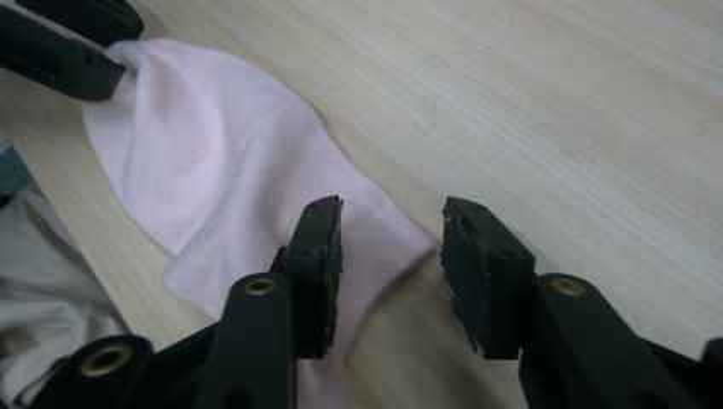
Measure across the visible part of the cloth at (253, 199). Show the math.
True size ≈ 7.5 cm
Edges: (172, 290), (321, 124)
Size in pixels = √((321 - 172)² + (290 - 124)²) = 223 px
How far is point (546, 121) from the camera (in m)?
0.124
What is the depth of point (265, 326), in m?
0.057
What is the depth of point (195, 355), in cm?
6.2
